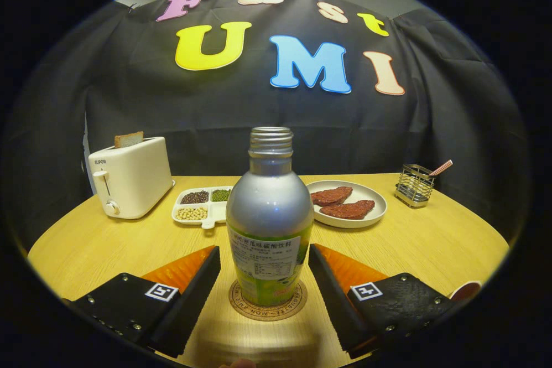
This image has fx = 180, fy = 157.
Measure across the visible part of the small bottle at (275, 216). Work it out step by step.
True span ≈ 5.4 cm
Opposite edges: (226, 216), (313, 216)
Span in pixels = 313 - 226 = 87 px
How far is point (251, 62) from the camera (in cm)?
54.0
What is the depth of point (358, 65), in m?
0.56
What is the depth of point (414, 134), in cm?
65.6
